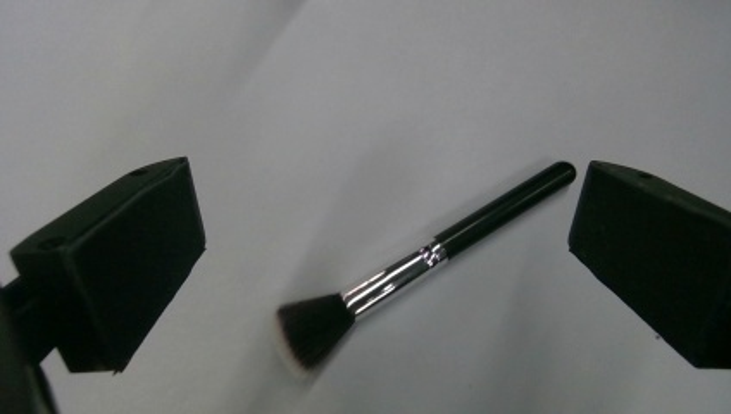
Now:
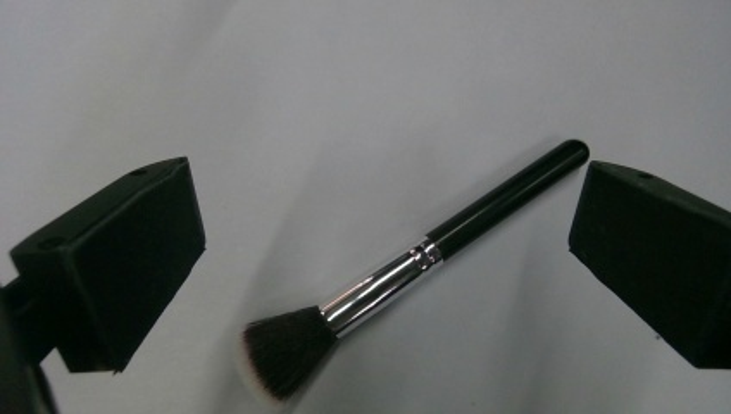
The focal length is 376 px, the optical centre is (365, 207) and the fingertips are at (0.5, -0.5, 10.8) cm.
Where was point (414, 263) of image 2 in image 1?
[422, 260]
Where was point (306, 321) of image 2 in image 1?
[329, 305]
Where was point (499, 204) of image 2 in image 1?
[498, 213]
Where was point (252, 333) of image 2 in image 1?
[284, 312]
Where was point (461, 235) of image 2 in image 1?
[464, 238]
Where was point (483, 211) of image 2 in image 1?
[484, 218]
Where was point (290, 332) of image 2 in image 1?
[317, 312]
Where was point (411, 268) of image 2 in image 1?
[419, 264]
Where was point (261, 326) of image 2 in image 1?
[291, 307]
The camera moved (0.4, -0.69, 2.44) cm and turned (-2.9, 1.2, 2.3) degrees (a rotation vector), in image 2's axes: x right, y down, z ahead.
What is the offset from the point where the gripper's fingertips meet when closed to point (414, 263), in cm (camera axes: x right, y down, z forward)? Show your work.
Match in image 1: (422, 260)
Lens distortion: small
Corrected for the turn = (422, 260) rotated by (2.9, -1.2, -2.3) degrees = (415, 238)
Parallax in y = 238 - 263 = -25 px
Pixels from centre = 238 - 207 = 31 px
Depth = (focal length × move down - pixels from centre × move ahead) / parallax = (376 × (-0.69) - 31 × 2.44) / (-25) = (-259.44 - 75.64) / (-25) = -335.08 / (-25) = 13.4 cm
Right of the camera = (x - centre x) × depth / focal length = (414 - 365) × 13.4 / 376 = 1.7 cm
Down from the camera = (y - centre y) × depth / focal length = (263 - 207) × 13.4 / 376 = 2.0 cm
From the fingertips = (right, down, depth) - fingertips = (1.7, 2.0, 13.4) - (0.5, -0.5, 10.8) = (1.2, 2.5, 2.6) cm
Would closing now pinch that exact spot? no
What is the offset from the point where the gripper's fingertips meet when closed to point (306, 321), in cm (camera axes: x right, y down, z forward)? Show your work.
Match in image 1: (329, 305)
Lens distortion: small
Corrected for the turn = (329, 305) rotated by (2.9, -1.2, -2.3) degrees = (325, 287)
Parallax in y = 287 - 321 = -34 px
Pixels from centre = 287 - 207 = 80 px
Depth = (focal length × move down - pixels from centre × move ahead) / parallax = (376 × (-0.69) - 80 × 2.44) / (-34) = (-259.44 - 195.2) / (-34) = -454.64 / (-34) = 13.4 cm
Right of the camera = (x - centre x) × depth / focal length = (306 - 365) × 13.4 / 376 = -2.1 cm
Down from the camera = (y - centre y) × depth / focal length = (321 - 207) × 13.4 / 376 = 4.1 cm
From the fingertips = (right, down, depth) - fingertips = (-2.1, 4.1, 13.4) - (0.5, -0.5, 10.8) = (-2.6, 4.6, 2.6) cm
Would closing now pinch that exact spot? no
